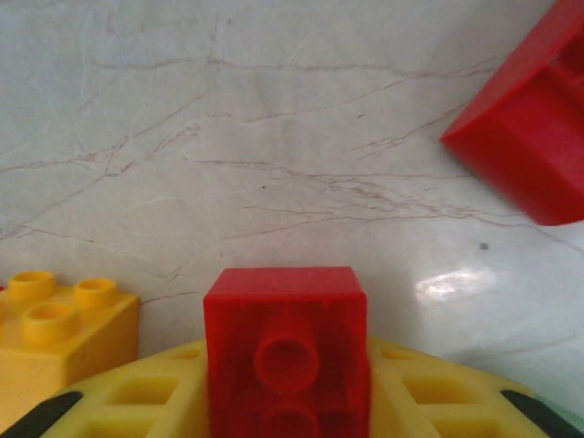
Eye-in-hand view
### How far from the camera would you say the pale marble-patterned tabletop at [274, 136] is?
~3.4 in.

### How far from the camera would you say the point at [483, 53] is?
~3.2 in.

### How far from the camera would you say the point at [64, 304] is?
~3.2 in.

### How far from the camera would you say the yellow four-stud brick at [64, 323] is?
~2.9 in.

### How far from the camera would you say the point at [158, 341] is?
~3.8 in.

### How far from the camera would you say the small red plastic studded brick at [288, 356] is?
~2.7 in.

